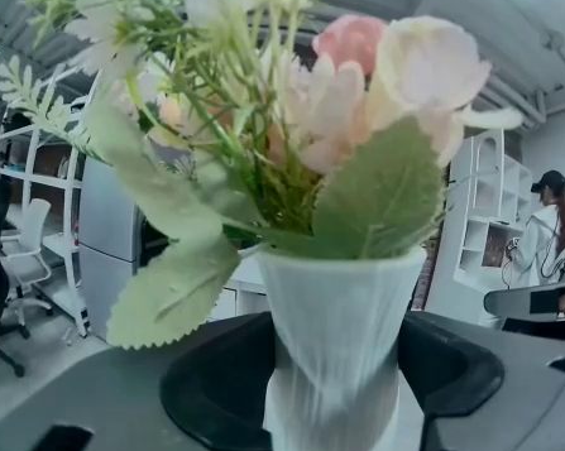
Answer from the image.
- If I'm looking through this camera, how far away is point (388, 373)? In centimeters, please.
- 6.4 cm
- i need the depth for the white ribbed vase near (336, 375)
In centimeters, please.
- 6.2 cm
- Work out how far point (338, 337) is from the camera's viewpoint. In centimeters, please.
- 5.8 cm
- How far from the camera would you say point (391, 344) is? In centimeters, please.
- 6.2 cm
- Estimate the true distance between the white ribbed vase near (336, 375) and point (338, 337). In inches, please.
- 0.8 in
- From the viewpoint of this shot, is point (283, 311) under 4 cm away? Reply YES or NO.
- NO
